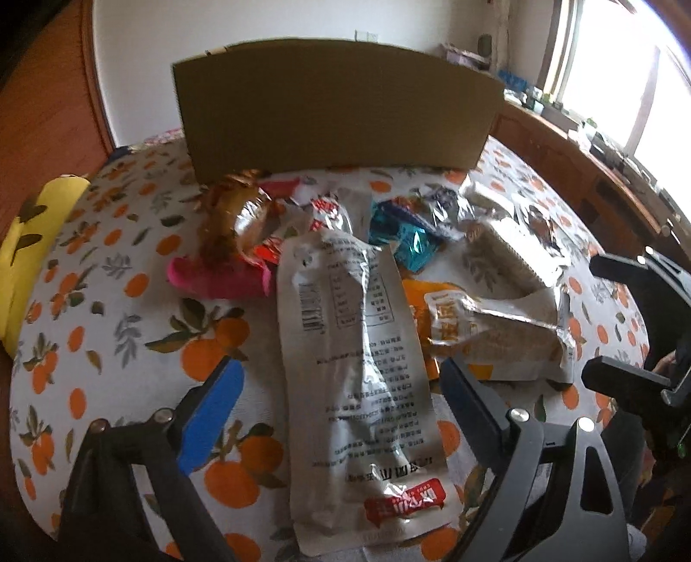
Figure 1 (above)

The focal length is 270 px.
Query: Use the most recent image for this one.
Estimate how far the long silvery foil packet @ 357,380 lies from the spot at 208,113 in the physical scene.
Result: 21 cm
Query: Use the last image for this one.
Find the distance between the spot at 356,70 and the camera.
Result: Roughly 15 cm from the viewpoint.
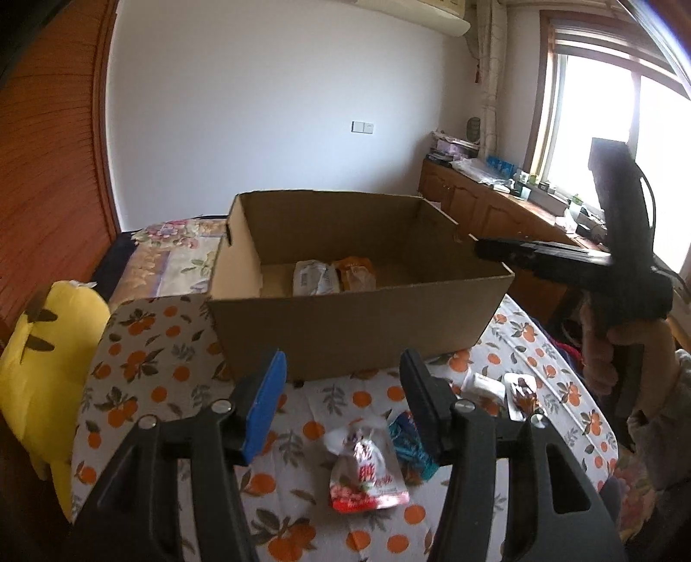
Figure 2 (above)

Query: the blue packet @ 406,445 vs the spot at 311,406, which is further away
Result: That would be the spot at 311,406.
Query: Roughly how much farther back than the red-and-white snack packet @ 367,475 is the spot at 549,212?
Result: The gap is 109 cm.
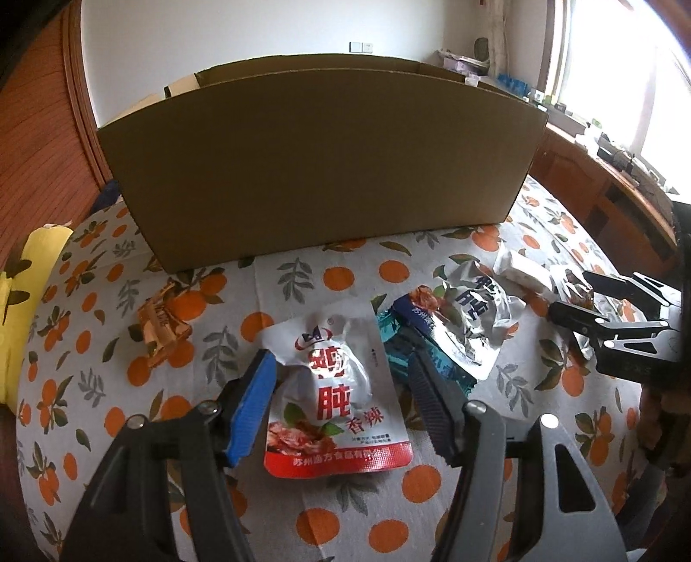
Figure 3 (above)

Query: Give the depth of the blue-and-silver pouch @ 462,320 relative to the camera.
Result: Depth: 14 cm.
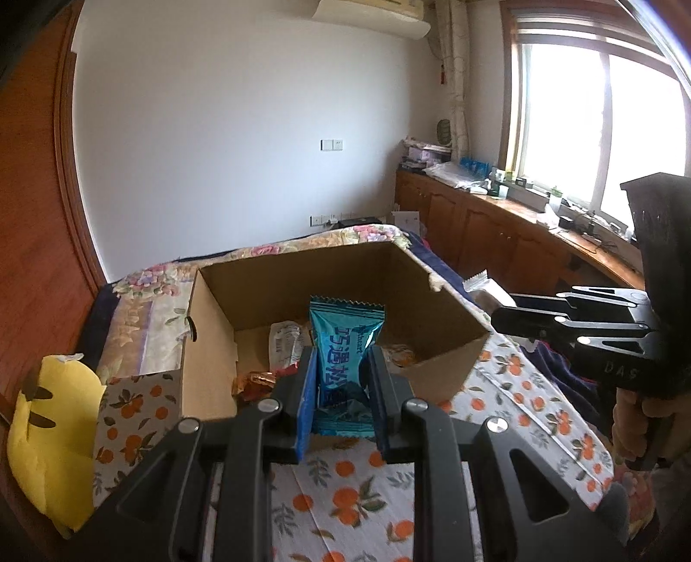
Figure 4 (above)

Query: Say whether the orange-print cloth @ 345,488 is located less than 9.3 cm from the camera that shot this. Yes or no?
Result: no
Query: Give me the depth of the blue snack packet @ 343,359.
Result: Depth: 12 cm.
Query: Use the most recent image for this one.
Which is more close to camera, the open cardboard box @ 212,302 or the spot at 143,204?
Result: The open cardboard box @ 212,302 is nearer.
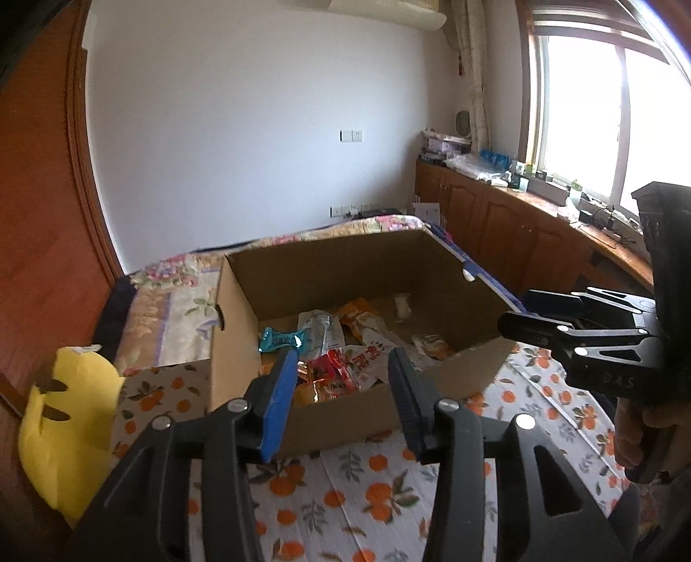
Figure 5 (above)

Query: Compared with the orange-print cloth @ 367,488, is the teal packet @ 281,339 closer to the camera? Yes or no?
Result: no
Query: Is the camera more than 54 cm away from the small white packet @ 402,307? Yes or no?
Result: no
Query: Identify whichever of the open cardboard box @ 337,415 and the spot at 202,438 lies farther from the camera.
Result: The farther one is the open cardboard box @ 337,415.
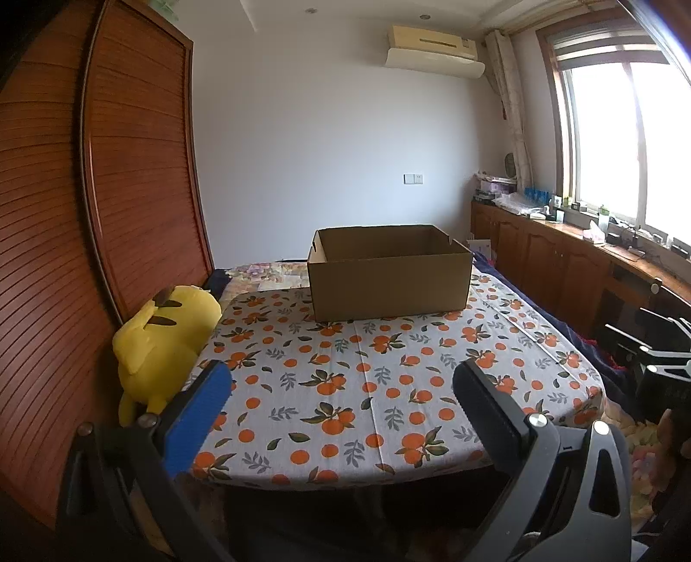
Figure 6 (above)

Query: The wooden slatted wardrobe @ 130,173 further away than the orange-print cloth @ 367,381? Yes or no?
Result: yes
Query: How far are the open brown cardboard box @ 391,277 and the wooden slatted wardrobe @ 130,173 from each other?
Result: Around 87 cm.
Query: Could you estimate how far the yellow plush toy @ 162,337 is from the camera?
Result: It's roughly 55 cm from the lens.
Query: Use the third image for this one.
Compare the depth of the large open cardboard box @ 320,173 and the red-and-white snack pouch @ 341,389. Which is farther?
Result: The large open cardboard box is further.
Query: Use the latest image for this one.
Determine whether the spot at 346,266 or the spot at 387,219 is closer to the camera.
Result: Should be the spot at 346,266.
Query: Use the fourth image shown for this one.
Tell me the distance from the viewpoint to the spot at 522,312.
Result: 14 cm, roughly.
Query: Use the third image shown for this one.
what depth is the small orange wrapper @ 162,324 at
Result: 12 cm.
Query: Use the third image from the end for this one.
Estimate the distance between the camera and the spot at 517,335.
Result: Looks like 14 cm.
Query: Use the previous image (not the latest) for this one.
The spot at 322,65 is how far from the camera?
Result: It's roughly 134 cm from the lens.
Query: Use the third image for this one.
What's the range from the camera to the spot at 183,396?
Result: Maybe 12 cm.
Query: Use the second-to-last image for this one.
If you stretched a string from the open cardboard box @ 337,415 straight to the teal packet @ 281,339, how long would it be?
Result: Best guess: 18 cm.
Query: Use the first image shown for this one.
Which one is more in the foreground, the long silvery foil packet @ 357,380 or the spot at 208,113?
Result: The long silvery foil packet @ 357,380 is closer to the camera.
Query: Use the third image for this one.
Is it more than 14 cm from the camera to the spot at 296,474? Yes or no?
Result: no
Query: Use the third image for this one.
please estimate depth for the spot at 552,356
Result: It's about 14 cm away.
